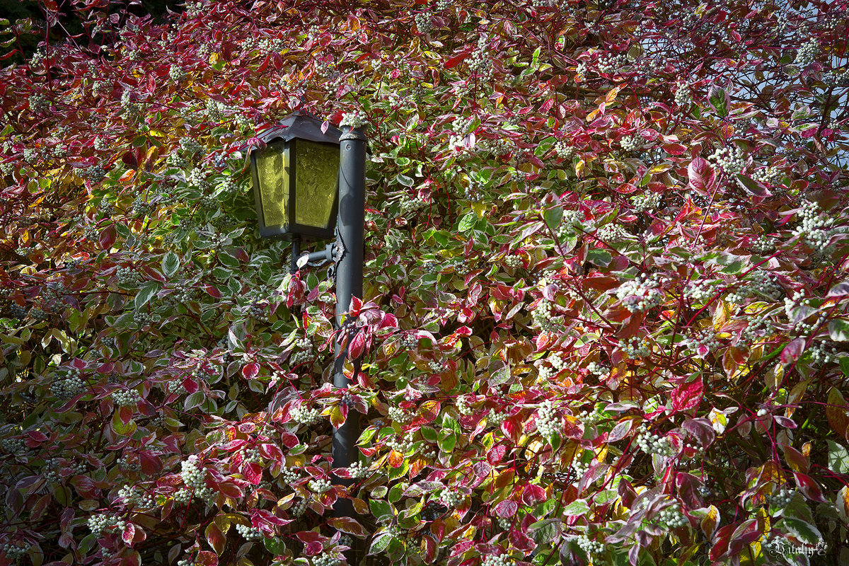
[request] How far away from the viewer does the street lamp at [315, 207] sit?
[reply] 1.9 m
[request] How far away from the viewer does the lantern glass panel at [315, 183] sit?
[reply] 1.9 m
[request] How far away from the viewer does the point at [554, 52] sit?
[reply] 2.3 m
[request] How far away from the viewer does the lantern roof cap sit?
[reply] 1.9 m
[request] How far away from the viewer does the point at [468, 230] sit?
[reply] 2.0 m
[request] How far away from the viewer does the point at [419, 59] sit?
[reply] 2.3 m
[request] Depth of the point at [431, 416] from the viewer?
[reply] 1.7 m
